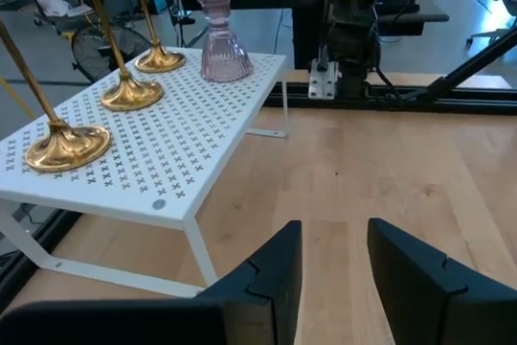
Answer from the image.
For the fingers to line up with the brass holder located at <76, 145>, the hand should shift 20.9 cm to the left.
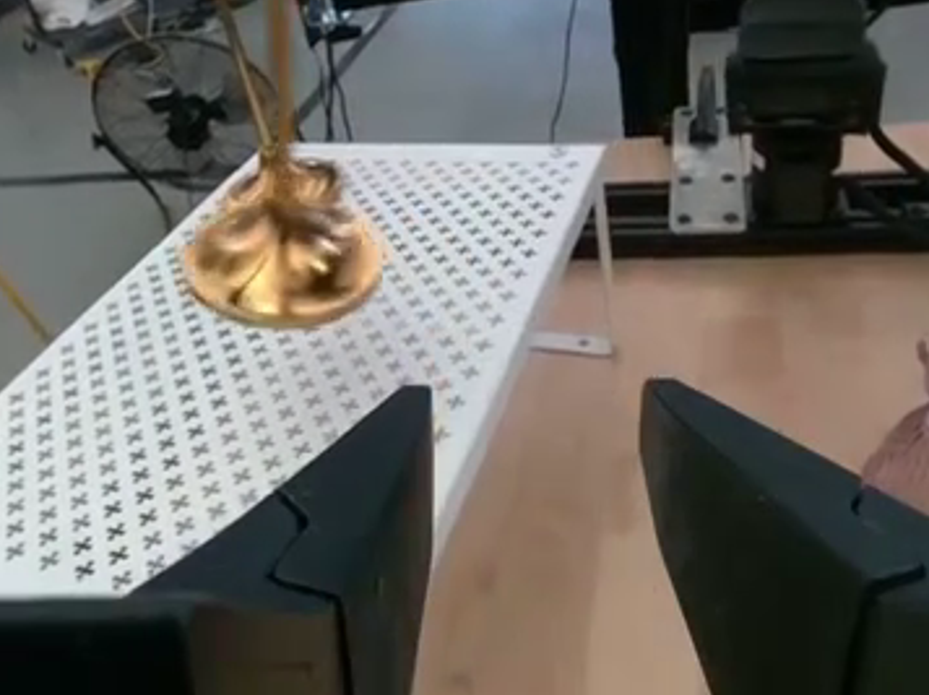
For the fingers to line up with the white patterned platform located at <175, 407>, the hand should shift 12.0 cm to the left.
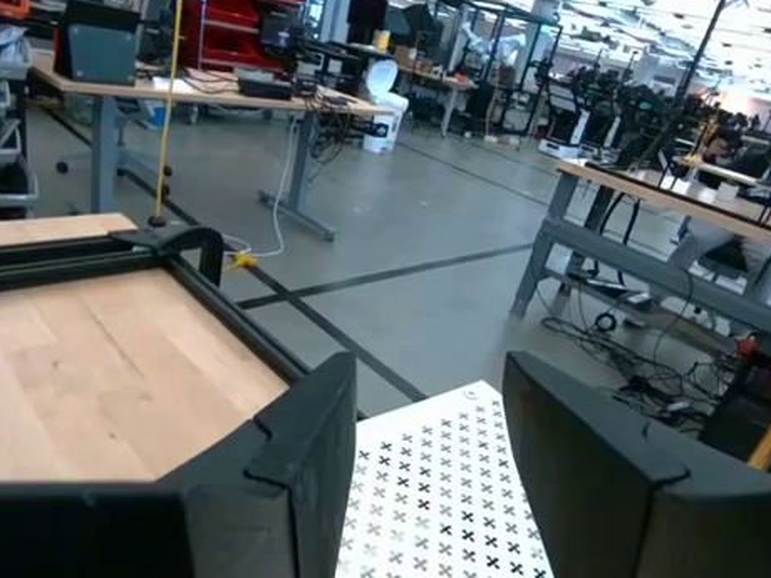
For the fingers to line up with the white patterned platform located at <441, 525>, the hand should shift 2.2 cm to the right.
